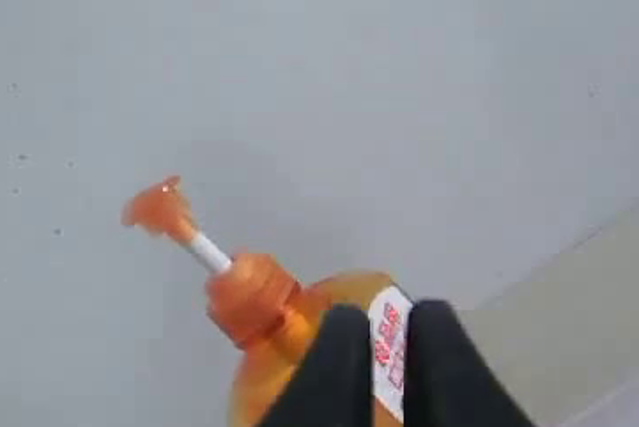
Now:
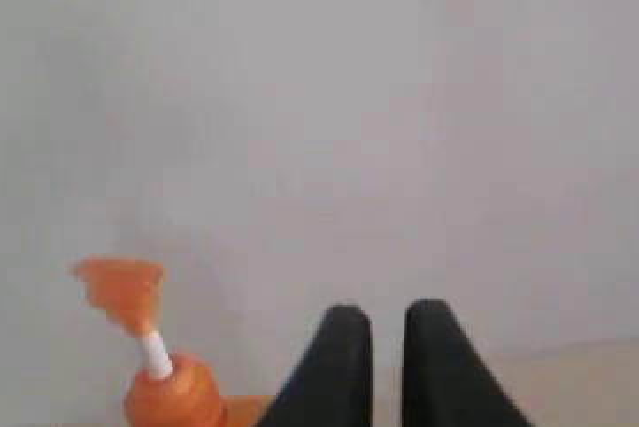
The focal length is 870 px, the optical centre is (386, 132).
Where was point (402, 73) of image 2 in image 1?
out of view
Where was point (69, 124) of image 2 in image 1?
[116, 134]
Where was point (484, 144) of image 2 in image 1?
out of view
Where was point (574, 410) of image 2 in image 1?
out of view
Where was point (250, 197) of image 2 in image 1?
[296, 133]
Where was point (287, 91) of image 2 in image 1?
[283, 19]
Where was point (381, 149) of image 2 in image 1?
[391, 36]
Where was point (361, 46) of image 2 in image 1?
out of view
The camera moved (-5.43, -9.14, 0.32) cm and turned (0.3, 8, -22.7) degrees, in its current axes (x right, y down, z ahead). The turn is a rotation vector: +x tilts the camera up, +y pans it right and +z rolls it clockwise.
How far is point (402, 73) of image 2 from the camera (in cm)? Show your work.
Same point in image 1: out of view, so can't triangulate
Depth ≈ 61.6 cm
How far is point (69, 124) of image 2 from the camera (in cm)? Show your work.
Same point in image 1: (116, 134)
Lens distortion: small
Corrected for the turn = (116, 134) rotated by (-0.3, -8, 22.7) degrees = (0, 4)
Shift in y = 4 - 124 = -120 px
Pixels from centre = 4 - 132 = -128 px
Depth = (focal length × move down - pixels from centre × move ahead) / shift = (870 × (-9.14) - (-128) × 0.32) / (-120) = (-7951.8 - (-40.96)) / (-120) = -7910.84 / (-120) = 65.9 cm
